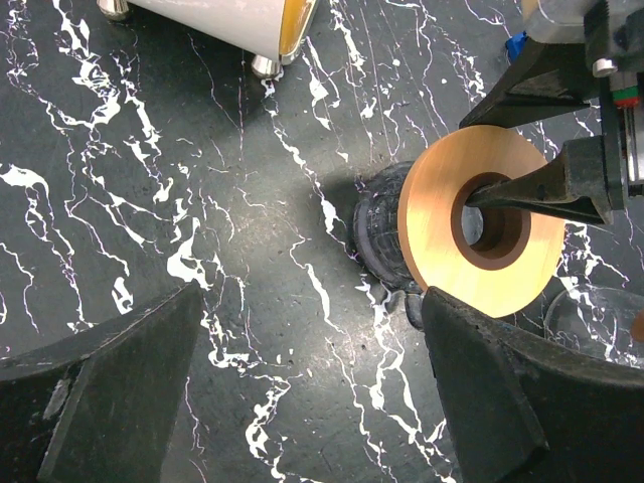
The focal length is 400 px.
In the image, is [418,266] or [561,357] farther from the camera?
[418,266]

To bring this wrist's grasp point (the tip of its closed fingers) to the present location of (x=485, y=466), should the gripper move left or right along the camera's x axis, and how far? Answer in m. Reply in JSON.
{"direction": "right", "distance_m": 0.042}

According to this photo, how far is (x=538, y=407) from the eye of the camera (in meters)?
0.07

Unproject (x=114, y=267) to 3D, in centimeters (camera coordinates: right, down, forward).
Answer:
(-15.6, 1.8, 30.6)

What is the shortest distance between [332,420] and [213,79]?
30.2cm

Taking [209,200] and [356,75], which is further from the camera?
[356,75]

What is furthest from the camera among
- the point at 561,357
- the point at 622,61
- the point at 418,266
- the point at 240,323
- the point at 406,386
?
the point at 406,386

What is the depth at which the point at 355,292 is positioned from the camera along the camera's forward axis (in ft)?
1.12

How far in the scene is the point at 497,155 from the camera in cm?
24.4

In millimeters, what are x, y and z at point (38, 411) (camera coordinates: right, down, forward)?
(-44, 27, 63)

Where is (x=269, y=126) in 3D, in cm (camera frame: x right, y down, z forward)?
(-3.9, -10.0, 33.4)

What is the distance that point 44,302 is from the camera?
0.968 ft

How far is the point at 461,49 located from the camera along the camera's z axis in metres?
0.37

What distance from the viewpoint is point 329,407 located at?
0.33 m

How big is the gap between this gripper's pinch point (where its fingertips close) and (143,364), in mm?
66

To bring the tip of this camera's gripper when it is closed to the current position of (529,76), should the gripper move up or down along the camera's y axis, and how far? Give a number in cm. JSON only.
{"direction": "up", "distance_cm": 10.3}

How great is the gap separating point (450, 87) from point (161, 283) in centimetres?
31.1

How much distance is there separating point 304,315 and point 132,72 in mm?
242

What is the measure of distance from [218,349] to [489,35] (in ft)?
1.26

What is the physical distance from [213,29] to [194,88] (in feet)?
0.31

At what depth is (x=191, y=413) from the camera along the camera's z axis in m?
0.31

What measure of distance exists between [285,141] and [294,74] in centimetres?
6.0

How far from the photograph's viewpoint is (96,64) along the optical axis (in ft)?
1.02

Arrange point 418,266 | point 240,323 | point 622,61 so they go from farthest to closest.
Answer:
point 240,323 → point 418,266 → point 622,61

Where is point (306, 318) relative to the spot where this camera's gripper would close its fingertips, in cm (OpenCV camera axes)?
(-0.5, 4.3, 18.2)

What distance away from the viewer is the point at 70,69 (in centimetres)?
30.7
